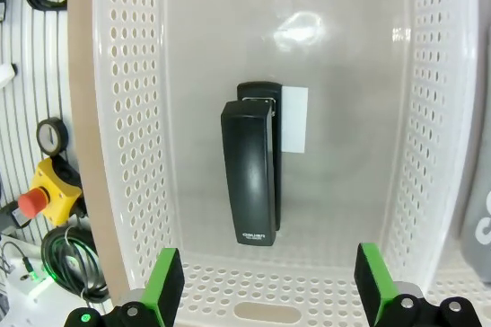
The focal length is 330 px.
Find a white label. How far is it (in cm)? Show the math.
Position in the image: (294, 96)
Edge pixels: (294, 87), (294, 152)
Size in pixels = 152 - 87 = 65 px
Real size ≈ 4.9 cm
Depth = focal length · real size / size in pixels = 330 · 4.9 / 65 = 24.9 cm
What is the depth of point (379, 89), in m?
0.224
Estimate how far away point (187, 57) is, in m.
0.239
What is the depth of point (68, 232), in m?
0.471
